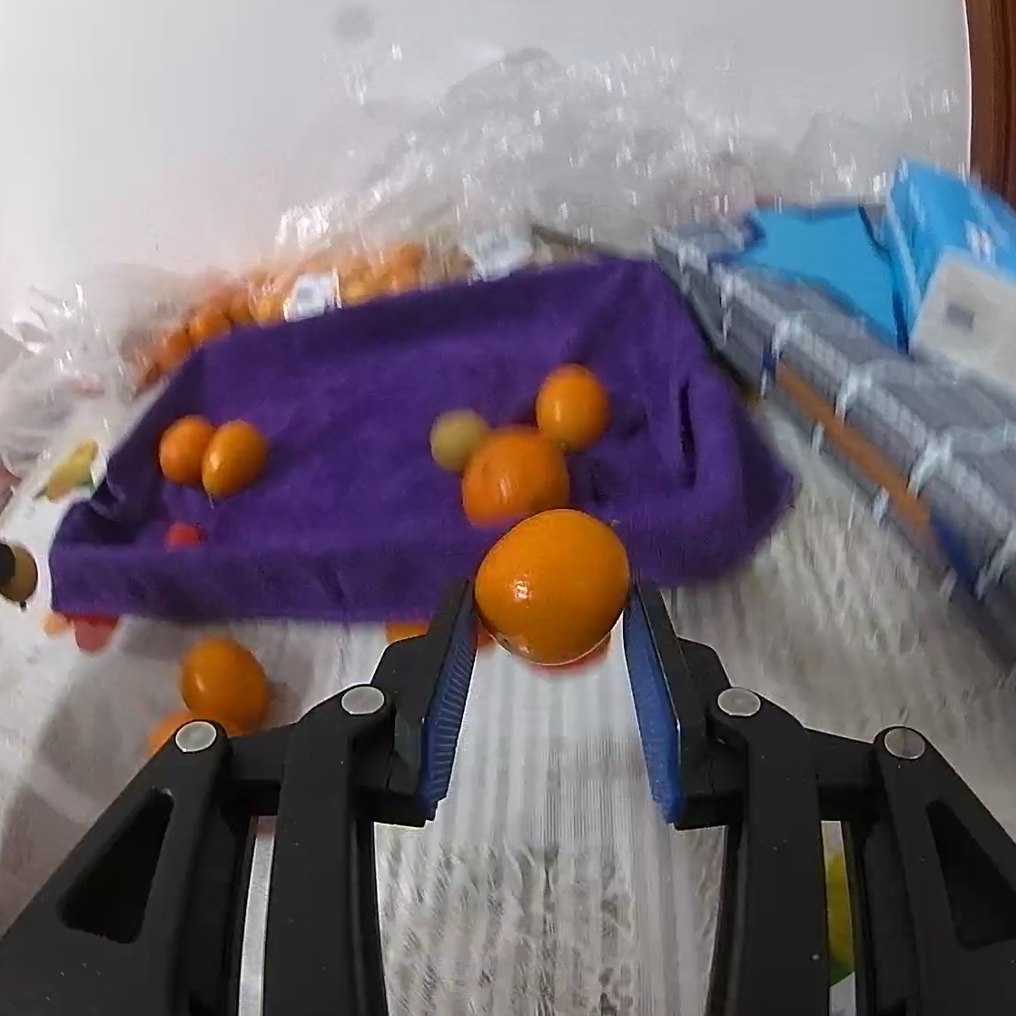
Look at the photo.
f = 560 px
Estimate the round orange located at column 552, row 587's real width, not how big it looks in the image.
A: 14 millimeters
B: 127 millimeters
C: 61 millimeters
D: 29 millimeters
D
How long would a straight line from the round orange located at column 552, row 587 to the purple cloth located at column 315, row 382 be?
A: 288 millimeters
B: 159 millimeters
A
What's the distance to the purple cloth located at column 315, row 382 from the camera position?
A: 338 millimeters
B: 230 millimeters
A
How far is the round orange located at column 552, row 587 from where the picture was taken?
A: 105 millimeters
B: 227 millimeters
A
